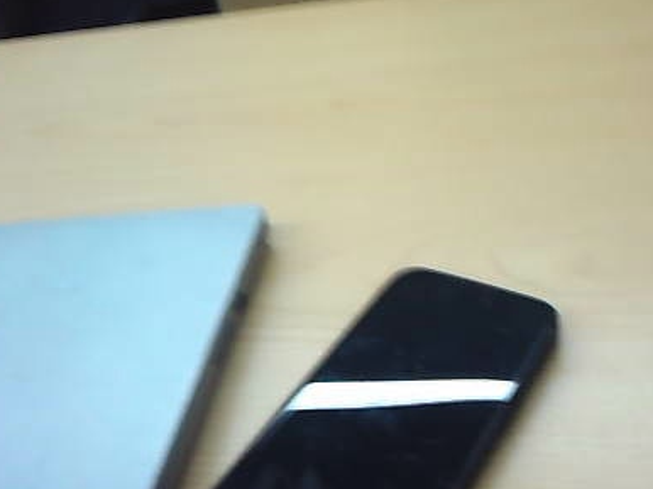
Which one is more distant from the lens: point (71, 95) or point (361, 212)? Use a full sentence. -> Of point (71, 95) and point (361, 212), the more distant from the viewpoint is point (71, 95).
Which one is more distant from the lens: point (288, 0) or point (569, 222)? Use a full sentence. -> Of point (288, 0) and point (569, 222), the more distant from the viewpoint is point (288, 0).
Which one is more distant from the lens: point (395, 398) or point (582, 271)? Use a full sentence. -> Of point (395, 398) and point (582, 271), the more distant from the viewpoint is point (582, 271).
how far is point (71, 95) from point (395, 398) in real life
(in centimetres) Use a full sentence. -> As the crow flies, point (395, 398) to point (71, 95) is 47.2 centimetres.
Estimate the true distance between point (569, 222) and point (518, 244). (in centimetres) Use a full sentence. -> Point (569, 222) and point (518, 244) are 2.9 centimetres apart.
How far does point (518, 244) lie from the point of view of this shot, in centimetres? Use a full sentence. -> The z-distance from the camera to point (518, 244) is 37.1 centimetres.
